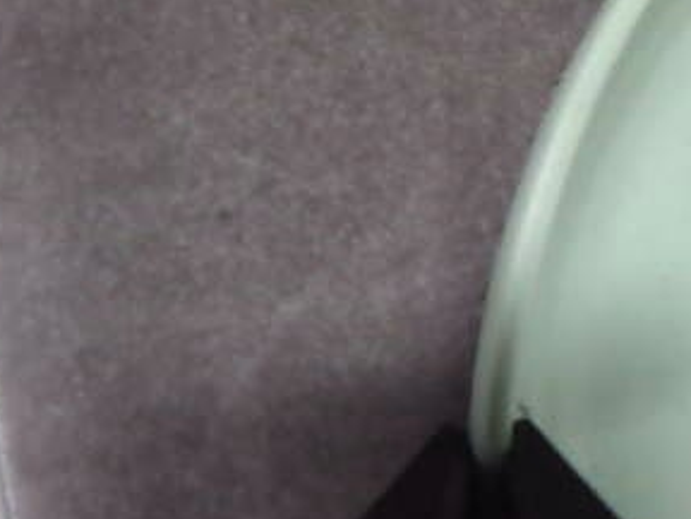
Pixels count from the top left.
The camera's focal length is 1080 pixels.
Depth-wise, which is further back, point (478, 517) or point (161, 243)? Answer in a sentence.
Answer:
Point (161, 243) is more distant.
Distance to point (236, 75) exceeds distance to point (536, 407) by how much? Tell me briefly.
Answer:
0.054 m behind.
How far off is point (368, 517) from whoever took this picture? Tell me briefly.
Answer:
Roughly 0.100 m from the viewpoint.
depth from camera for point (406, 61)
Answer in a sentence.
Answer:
The camera is 0.188 m from point (406, 61).
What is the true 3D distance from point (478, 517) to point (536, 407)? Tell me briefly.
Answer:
Around 0.018 m.
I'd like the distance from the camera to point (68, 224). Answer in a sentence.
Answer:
It's 0.171 m away.
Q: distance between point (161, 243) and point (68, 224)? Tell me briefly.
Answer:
Approximately 0.014 m.
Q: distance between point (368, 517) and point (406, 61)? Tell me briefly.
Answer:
~0.106 m
